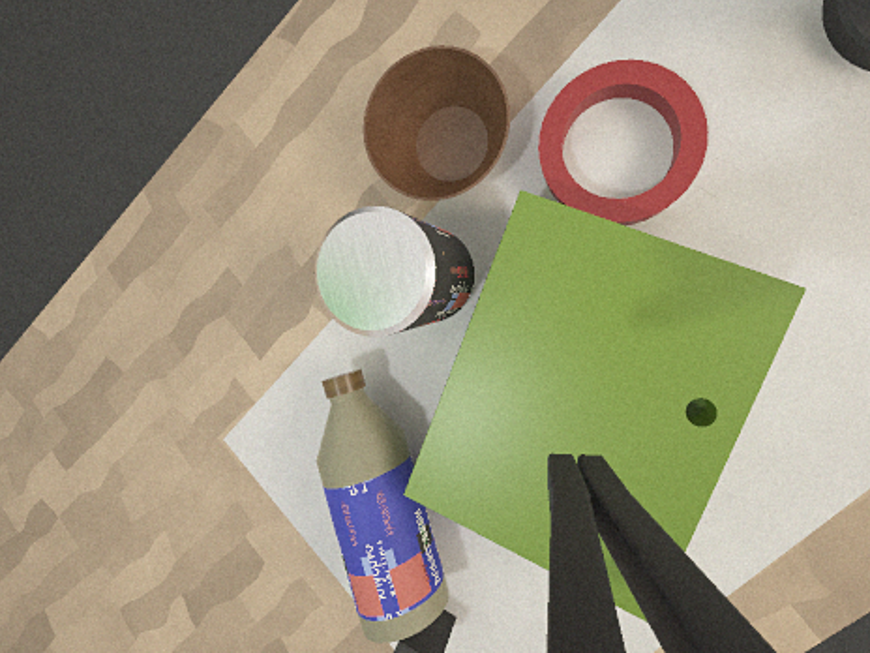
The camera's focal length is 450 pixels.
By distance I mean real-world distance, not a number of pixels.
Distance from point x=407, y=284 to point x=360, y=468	143 millimeters
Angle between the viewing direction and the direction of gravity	18°
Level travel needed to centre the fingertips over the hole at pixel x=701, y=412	69 millimeters
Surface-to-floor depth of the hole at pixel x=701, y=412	21 millimeters
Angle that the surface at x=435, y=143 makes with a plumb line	90°
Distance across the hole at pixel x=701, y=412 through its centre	16 millimeters
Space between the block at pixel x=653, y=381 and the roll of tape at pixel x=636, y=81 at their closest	4 millimeters
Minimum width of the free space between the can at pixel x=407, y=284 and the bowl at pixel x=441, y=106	14 millimeters
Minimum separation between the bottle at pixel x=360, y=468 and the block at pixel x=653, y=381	8 millimeters
